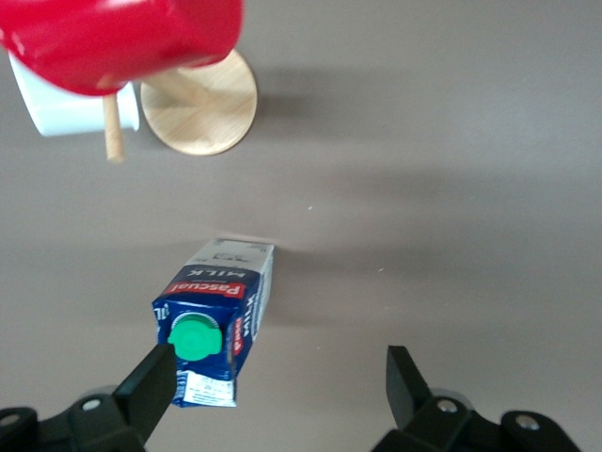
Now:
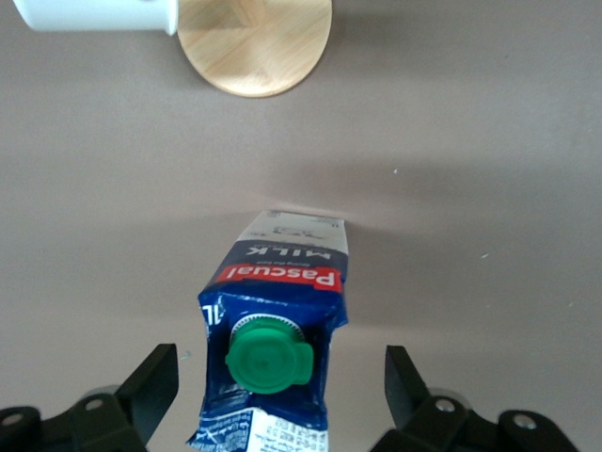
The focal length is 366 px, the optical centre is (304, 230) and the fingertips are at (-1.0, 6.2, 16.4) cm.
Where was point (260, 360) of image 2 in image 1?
[188, 340]
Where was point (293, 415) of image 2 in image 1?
[211, 373]
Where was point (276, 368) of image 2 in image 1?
[198, 345]
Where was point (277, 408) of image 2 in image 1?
[201, 369]
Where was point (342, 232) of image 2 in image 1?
[267, 255]
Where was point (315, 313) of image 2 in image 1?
[223, 311]
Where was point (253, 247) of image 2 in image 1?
[194, 270]
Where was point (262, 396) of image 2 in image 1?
[192, 363]
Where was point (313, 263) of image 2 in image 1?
[229, 280]
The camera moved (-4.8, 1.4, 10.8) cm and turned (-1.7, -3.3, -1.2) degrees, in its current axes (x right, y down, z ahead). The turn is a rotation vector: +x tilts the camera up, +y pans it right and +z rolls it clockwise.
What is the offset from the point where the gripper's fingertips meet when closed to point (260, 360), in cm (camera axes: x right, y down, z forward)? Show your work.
In image 1: (188, 340)
Lens distortion: small
With the camera's turn undone = (188, 340) rotated by (1.7, 3.3, 1.2) degrees = (210, 324)
Shift in x = 210 - 260 = -50 px
Pixels from centre = 210 - 304 = -94 px
Depth = (focal length * move right - pixels from centre * move ahead) / shift = (366 * (-4.8) - (-94) * 10.8) / (-50) = (-1756.8 - (-1015.2)) / (-50) = -741.6 / (-50) = 14.8 cm
Right of the camera = (x - centre x) * depth / focal length = (260 - 304) * 14.8 / 366 = -1.8 cm
Down from the camera = (y - centre y) * depth / focal length = (360 - 230) * 14.8 / 366 = 5.3 cm
Offset = (right, down, depth) - fingertips = (-1.8, 5.3, 14.8) - (-1.0, 6.2, 16.4) = (-0.8, -0.9, -1.6) cm
Between the fingers? maybe
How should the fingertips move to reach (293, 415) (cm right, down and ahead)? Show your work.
In image 1: (211, 373)
Lens distortion: small
With the camera's turn undone = (211, 373) rotated by (1.7, 3.3, 1.2) degrees = (231, 357)
Shift in x = 231 - 293 = -62 px
Pixels from centre = 231 - 304 = -73 px
Depth = (focal length * move right - pixels from centre * move ahead) / shift = (366 * (-4.8) - (-73) * 10.8) / (-62) = (-1756.8 - (-788.4)) / (-62) = -968.4 / (-62) = 15.6 cm
Right of the camera = (x - centre x) * depth / focal length = (293 - 304) * 15.6 / 366 = -0.5 cm
Down from the camera = (y - centre y) * depth / focal length = (415 - 230) * 15.6 / 366 = 7.9 cm
Offset = (right, down, depth) - fingertips = (-0.5, 7.9, 15.6) - (-1.0, 6.2, 16.4) = (0.5, 1.7, -0.8) cm
Between the fingers? maybe
